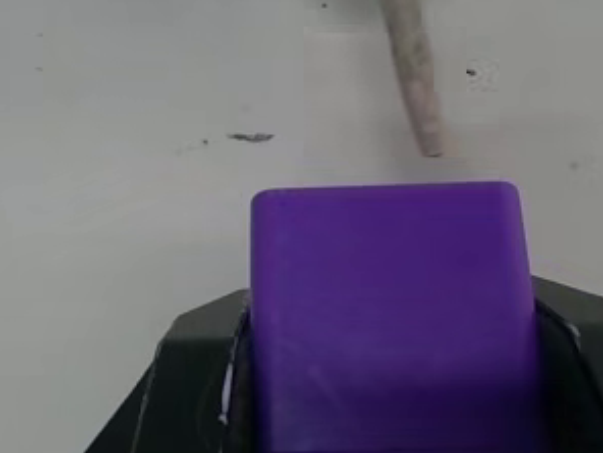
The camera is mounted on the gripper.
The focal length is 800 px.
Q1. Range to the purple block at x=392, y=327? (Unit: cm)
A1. about 7.8 cm

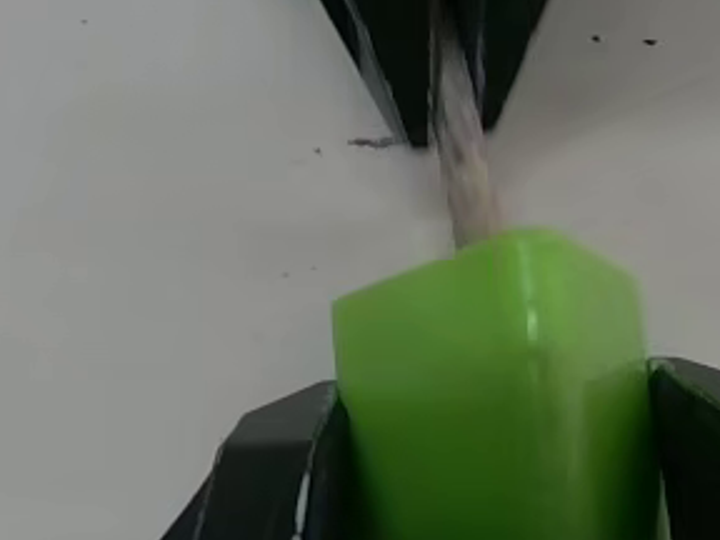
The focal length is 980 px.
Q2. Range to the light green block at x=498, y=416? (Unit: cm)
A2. about 8.0 cm

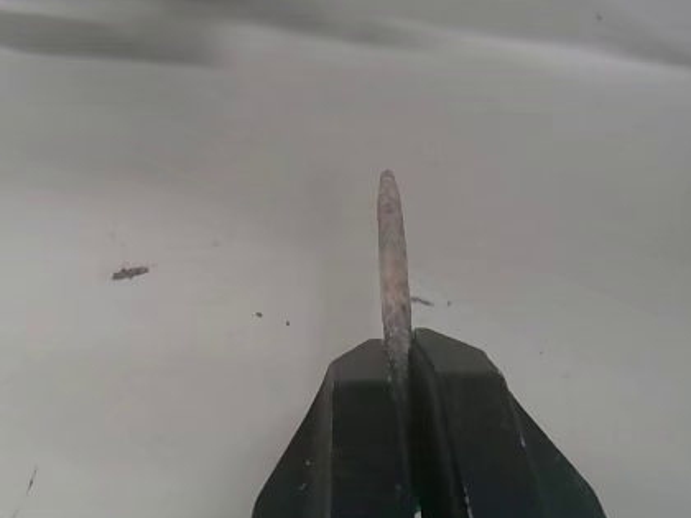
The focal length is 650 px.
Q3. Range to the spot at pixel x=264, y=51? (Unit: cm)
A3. about 16.6 cm

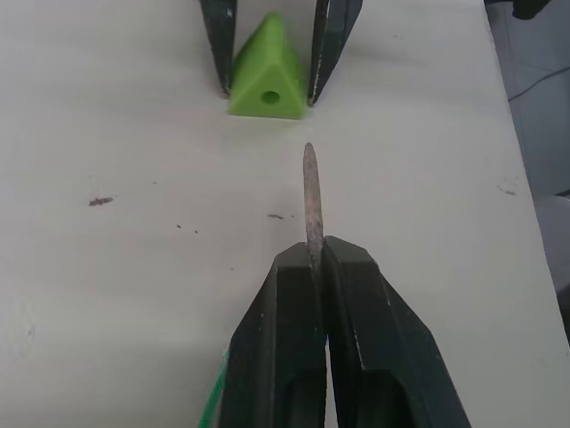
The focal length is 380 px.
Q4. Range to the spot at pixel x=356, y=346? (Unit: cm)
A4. about 6.0 cm

